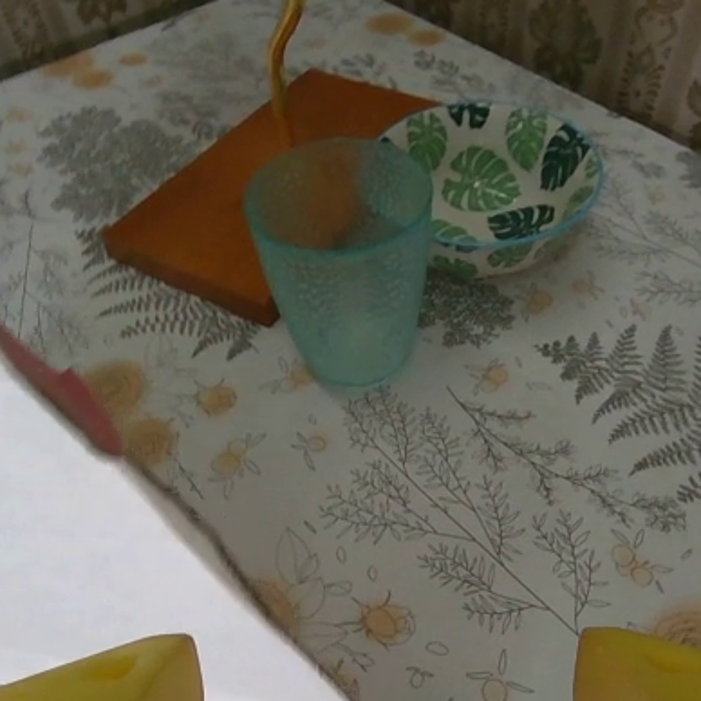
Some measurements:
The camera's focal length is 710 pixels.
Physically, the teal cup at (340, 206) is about 11 cm in length.
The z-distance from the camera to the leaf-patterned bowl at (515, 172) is 41 cm.
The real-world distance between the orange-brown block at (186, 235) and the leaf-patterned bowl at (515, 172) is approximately 19 cm.
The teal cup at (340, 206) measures 7 cm across.
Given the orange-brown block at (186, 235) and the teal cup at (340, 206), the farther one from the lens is the orange-brown block.
